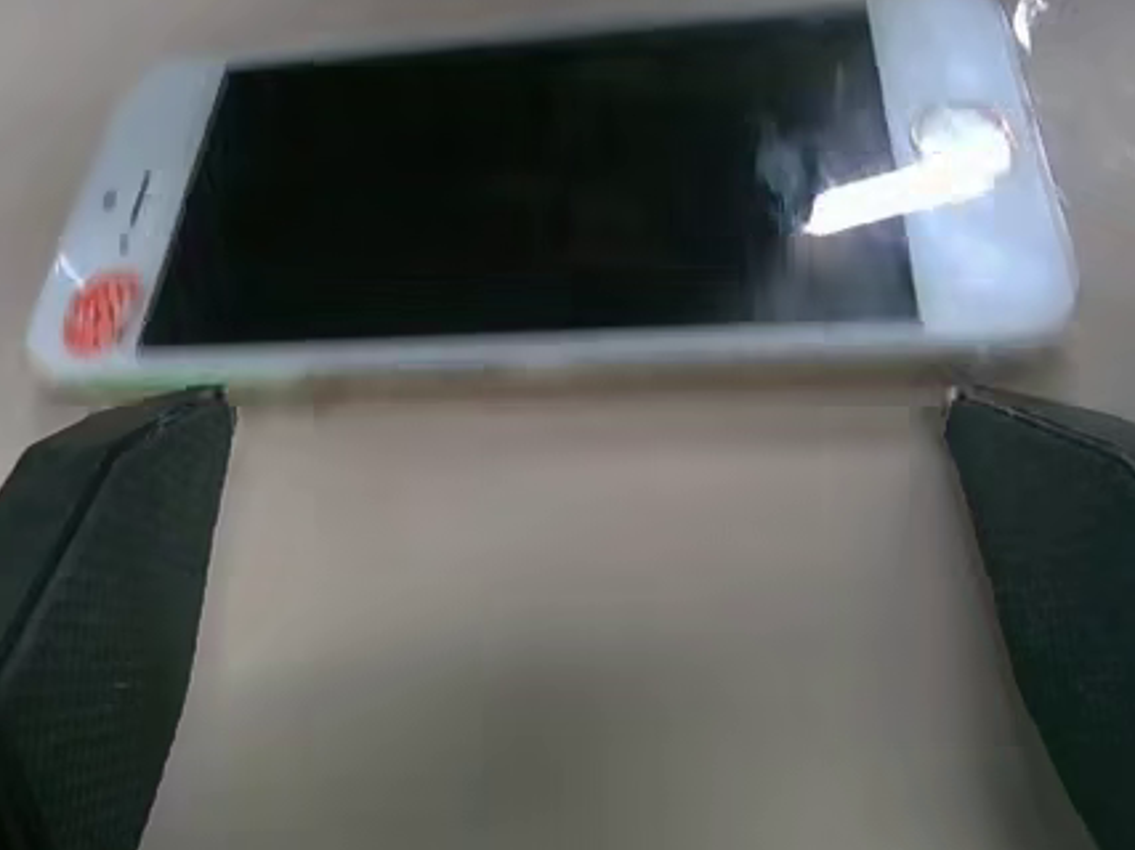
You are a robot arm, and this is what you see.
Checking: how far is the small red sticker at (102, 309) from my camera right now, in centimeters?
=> 12.6 cm
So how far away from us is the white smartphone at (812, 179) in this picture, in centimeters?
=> 11.5 cm
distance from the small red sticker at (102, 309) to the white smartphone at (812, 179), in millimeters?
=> 84 mm
